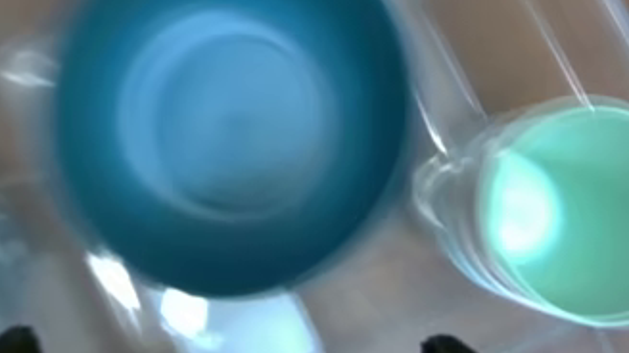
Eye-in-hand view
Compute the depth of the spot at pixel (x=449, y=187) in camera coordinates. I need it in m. Roughly 0.263 metres
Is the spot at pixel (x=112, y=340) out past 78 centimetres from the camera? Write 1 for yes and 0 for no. 0
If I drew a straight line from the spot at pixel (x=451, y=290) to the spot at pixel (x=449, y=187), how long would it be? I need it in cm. Roughly 12.3 centimetres
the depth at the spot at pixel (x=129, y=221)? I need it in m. Roughly 0.285 metres
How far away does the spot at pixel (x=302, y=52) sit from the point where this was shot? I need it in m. Roughly 0.326 metres
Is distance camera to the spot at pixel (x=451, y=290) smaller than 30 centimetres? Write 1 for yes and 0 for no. 0
